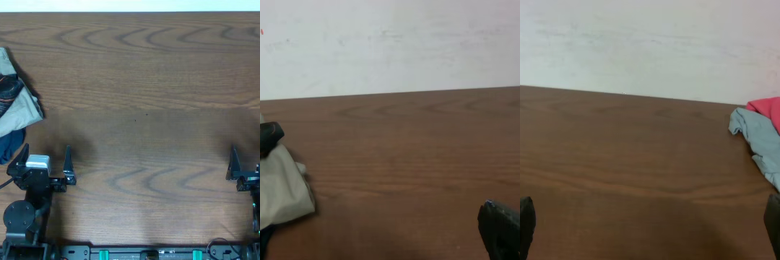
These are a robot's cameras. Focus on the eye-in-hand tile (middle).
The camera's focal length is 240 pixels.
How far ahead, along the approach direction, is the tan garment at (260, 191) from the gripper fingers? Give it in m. Close to 0.120 m.
